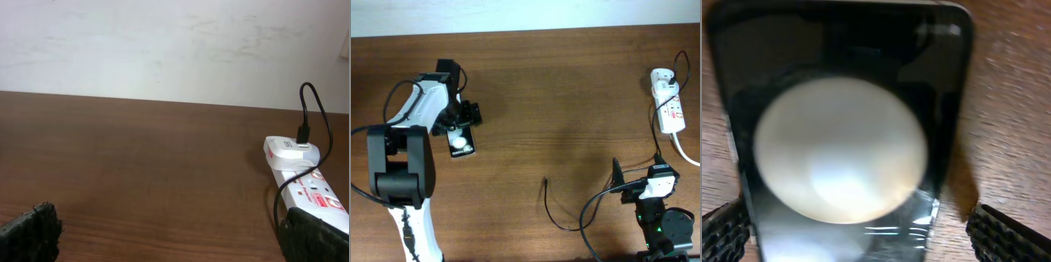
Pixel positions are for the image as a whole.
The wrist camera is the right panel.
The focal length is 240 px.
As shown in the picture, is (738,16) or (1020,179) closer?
(738,16)

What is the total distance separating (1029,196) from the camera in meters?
0.10

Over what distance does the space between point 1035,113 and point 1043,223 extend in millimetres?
55

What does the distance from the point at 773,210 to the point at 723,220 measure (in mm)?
19

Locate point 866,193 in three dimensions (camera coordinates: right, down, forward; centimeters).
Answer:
(-0.4, 2.2, 8.5)

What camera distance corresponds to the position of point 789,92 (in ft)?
0.24

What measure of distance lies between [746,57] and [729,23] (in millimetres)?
10

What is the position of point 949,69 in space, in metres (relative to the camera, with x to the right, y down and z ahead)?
(0.023, -0.019, 0.074)

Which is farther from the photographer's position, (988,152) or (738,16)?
(988,152)

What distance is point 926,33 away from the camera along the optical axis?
0.07 metres

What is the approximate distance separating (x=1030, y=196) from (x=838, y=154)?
0.268 ft

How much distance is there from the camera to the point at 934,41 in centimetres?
7.0

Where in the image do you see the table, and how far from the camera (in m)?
[1039, 109], 0.083 m

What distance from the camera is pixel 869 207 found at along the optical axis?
0.09 m

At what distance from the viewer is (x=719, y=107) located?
0.08m

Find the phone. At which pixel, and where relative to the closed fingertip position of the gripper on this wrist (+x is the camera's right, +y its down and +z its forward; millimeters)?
(843, 109), offset (-5, -41, -22)

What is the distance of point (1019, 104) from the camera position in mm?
82

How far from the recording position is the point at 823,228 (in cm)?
9.7

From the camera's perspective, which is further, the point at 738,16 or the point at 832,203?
the point at 832,203
